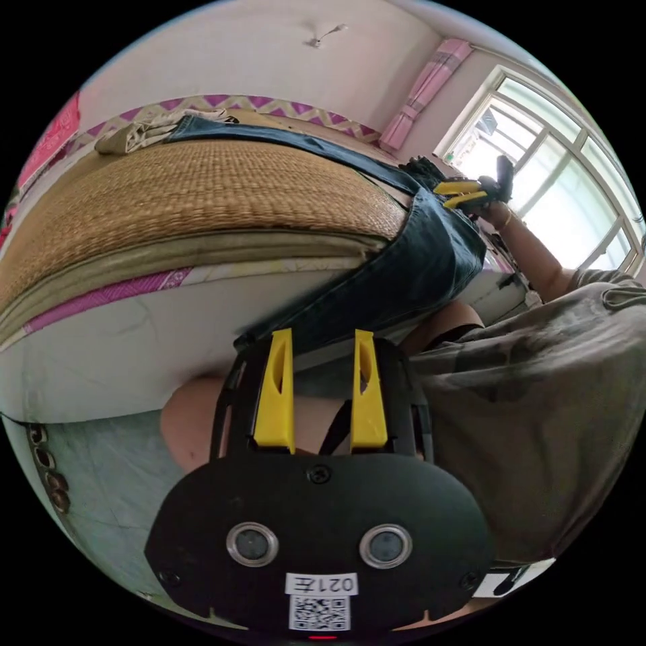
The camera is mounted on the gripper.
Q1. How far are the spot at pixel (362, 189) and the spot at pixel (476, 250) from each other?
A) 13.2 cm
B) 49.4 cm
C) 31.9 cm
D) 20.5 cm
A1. B

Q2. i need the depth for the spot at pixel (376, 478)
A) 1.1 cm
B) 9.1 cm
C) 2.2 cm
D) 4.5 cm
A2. D

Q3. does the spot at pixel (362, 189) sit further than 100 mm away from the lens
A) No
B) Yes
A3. B

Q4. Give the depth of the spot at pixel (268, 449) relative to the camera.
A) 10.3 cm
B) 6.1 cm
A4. B

